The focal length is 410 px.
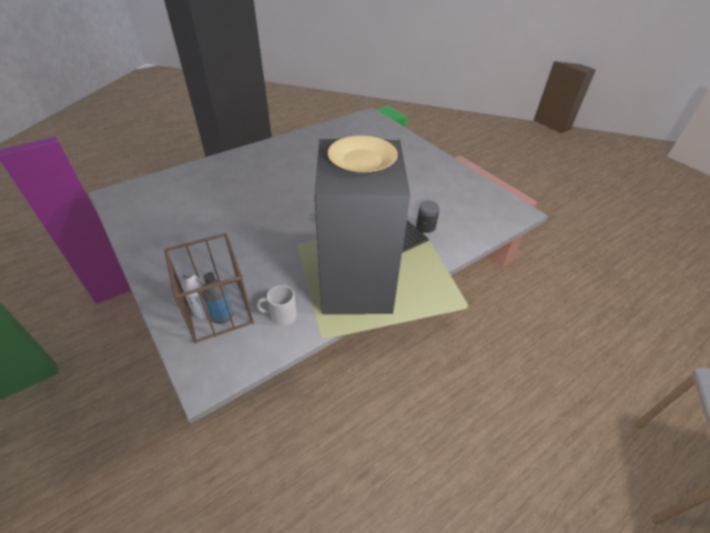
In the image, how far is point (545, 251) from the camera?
8.575 feet

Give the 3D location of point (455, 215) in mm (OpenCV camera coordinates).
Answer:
(402, -202, 1648)

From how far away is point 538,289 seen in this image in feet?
7.826

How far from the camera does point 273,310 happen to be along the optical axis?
1208mm

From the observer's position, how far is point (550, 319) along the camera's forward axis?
2233 mm

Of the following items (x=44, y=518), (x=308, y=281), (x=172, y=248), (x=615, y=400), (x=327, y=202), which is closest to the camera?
(x=327, y=202)

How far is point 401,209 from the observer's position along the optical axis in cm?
99.7

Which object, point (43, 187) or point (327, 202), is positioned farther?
point (43, 187)

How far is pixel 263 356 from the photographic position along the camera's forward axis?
117.3 centimetres

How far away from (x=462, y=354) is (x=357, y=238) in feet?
4.085

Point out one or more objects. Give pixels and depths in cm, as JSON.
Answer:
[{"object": "jar", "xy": [427, 217], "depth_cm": 150.7}, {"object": "bottle", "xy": [193, 299], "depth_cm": 119.7}, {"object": "mug", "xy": [283, 311], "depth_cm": 120.4}]

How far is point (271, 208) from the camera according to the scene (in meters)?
1.657

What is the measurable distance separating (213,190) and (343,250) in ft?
2.954

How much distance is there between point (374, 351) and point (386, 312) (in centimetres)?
83.2

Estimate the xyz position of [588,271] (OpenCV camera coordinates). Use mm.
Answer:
(1418, 30, 2496)

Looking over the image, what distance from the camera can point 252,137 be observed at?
2.498m

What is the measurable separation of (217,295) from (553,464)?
1.511 m
